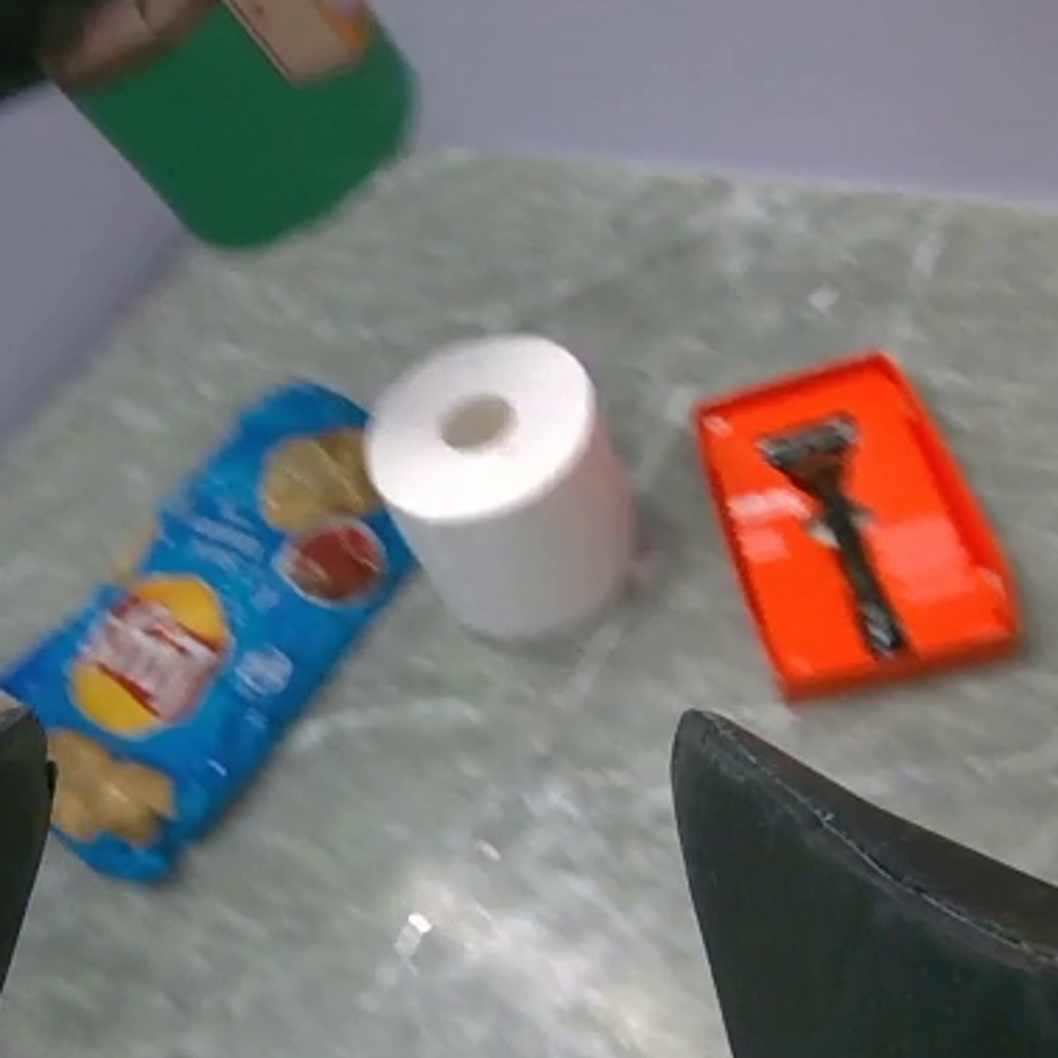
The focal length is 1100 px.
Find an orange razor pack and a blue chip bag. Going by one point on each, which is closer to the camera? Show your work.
Orange razor pack: pixel (863, 544), depth ≈ 49.6 cm
Blue chip bag: pixel (166, 692), depth ≈ 57.9 cm
Compare the depths: 49.6 < 57.9
Closer to the camera: orange razor pack
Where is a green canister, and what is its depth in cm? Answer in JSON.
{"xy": [242, 74], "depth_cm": 39.6}
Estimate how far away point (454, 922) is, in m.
0.482
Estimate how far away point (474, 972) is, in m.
0.465
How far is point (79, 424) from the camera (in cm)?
80.2
